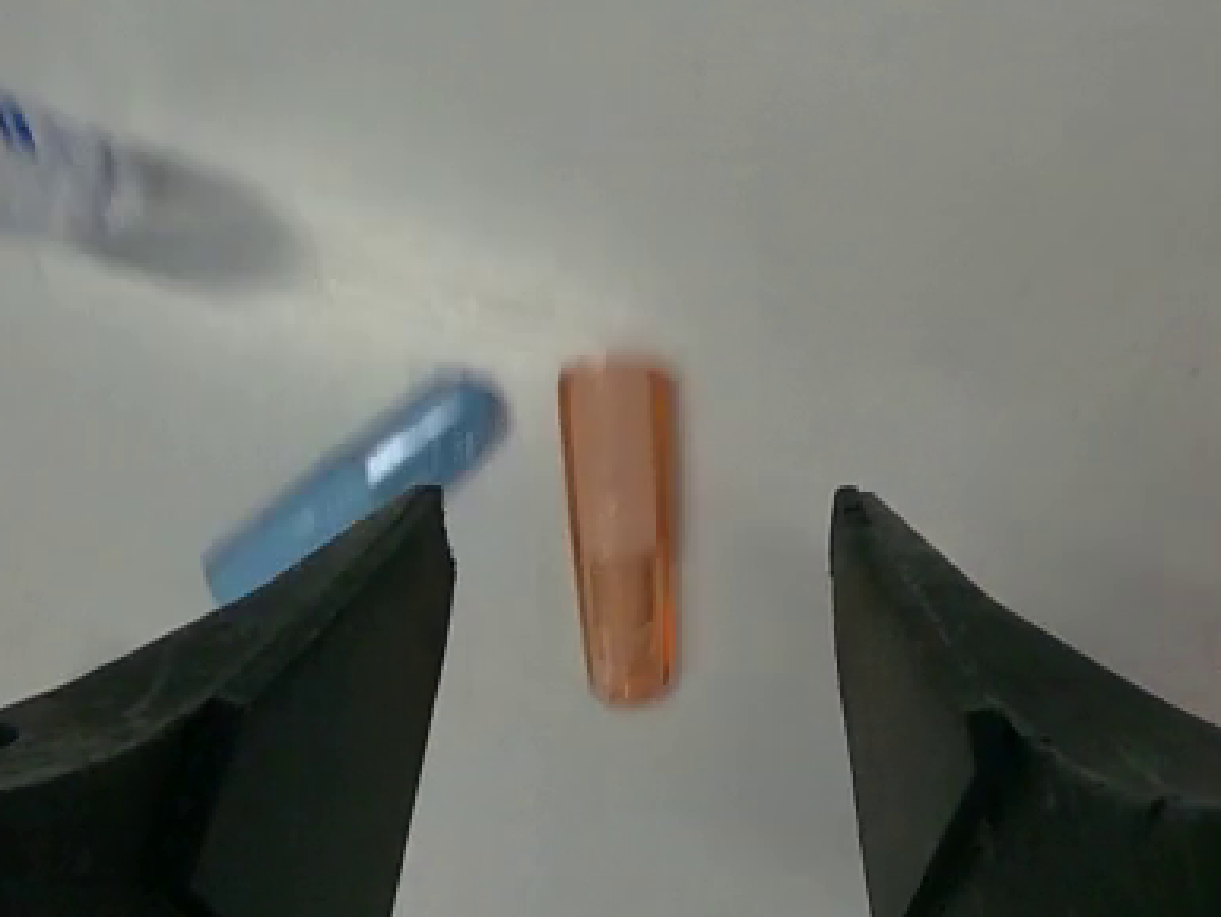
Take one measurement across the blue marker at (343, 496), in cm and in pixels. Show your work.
Physical size ≈ 8.6 cm
Endpoints: (209, 583), (500, 396)
Size in pixels = √((500 − 209)² + (583 − 396)²) = 346 px
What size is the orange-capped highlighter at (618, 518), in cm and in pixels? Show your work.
Physical size ≈ 8.5 cm
Endpoints: (618, 356), (618, 702)
Size in pixels = 702 − 356 = 346 px
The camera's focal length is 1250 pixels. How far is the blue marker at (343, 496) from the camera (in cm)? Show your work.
Depth = focal length × physical size ÷ size in pixels = 1250 × 8.6 ÷ 346 = 31.1 cm
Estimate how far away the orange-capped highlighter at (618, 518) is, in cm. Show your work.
Depth = focal length × physical size ÷ size in pixels = 1250 × 8.5 ÷ 346 = 30.7 cm
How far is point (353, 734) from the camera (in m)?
0.105
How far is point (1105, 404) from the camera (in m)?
0.307
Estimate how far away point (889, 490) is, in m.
0.310
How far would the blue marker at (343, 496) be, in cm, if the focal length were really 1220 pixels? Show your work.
Depth = focal length × physical size ÷ size in pixels = 1220 × 8.6 ÷ 346 = 30.3 cm
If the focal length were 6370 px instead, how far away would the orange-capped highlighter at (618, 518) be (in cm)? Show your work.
Depth = focal length × physical size ÷ size in pixels = 6370 × 8.5 ÷ 346 = 156.5 cm
